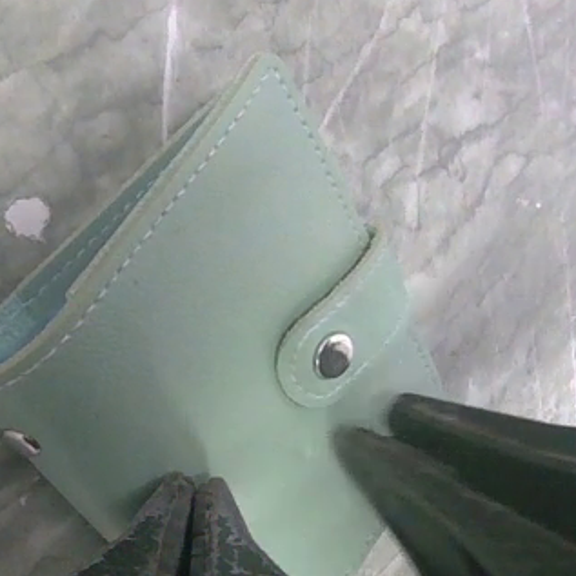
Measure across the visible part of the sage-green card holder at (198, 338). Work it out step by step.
Physical size ≈ 7.6 cm
Edges: (93, 523), (384, 240)
Size in pixels = √((384 − 93)² + (523 − 240)²) = 406 px
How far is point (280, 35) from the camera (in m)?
0.15
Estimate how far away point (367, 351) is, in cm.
15.7
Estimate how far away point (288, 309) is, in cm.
14.3
